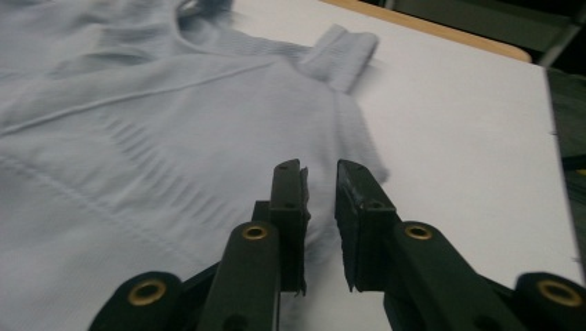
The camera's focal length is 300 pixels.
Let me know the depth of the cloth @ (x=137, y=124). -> 0.197 metres
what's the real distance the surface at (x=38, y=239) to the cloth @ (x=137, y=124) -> 0.088 metres
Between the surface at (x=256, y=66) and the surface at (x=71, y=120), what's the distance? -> 0.134 metres
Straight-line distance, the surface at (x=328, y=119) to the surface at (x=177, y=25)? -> 0.177 metres
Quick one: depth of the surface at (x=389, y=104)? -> 0.251 metres
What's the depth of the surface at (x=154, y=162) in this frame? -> 0.180 metres
